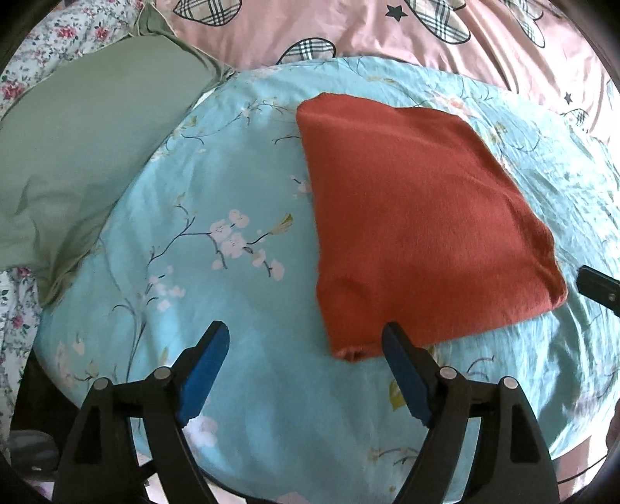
Which would the camera see as farther away: pixel (422, 433) or pixel (321, 114)?
Pixel (321, 114) lies farther out.
Does the gap between the lens and pixel (147, 126) exceed 30 in? (yes/no)
no
How far away does pixel (364, 384) sit from the point where this was shot?
It's 5.5 in away.
Of the two, pixel (169, 193) and pixel (305, 71), which is closest to the camera?
Should be pixel (169, 193).
Estimate the real-world distance between pixel (422, 433) and pixel (169, 193).
It comes to 14.3 in.
Please tell me the depth of pixel (212, 209) as seen from the camera.
Estimated at 9.6 in.
